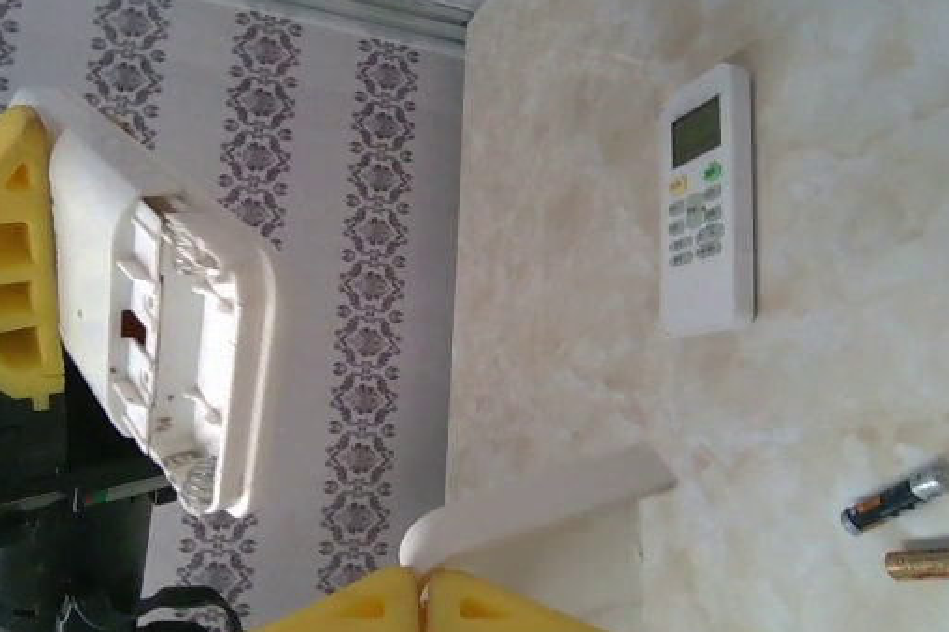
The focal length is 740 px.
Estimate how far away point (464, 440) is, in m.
0.67
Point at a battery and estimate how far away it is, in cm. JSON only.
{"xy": [934, 477], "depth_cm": 24.3}
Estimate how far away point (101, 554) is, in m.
0.21
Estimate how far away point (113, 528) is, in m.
0.21
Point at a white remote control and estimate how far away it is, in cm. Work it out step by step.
Location: (707, 234)
Edge pixels: (707, 73), (707, 331)
Span in pixels = 331 - 73 = 258 px
Actual span: about 12.9 cm
Depth = focal length * actual span / span in pixels = 740 * 12.9 / 258 = 37.0 cm
